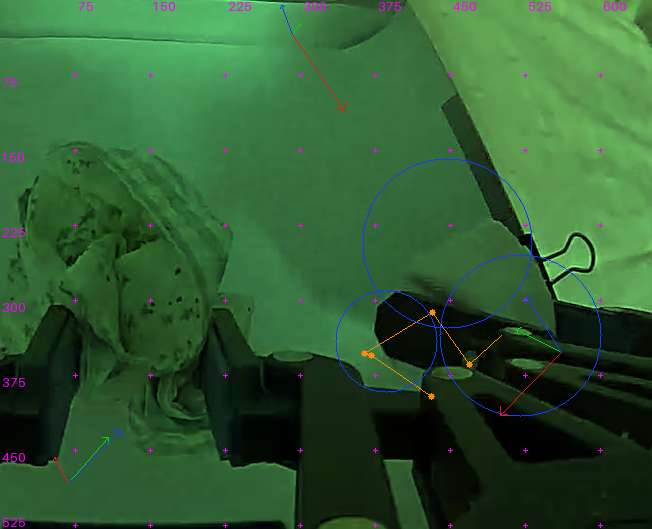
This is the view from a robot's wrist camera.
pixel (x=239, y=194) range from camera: 0.251 m.
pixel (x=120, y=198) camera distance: 0.149 m.
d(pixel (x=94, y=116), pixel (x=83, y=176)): 0.090 m.
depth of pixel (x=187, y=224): 0.149 m.
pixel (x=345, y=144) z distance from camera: 0.288 m.
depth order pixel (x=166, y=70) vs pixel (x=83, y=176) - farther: Pixel (x=166, y=70).
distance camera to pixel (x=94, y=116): 0.231 m.
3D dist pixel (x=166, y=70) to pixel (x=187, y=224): 0.126 m.
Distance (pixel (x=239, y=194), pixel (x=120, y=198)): 0.104 m.
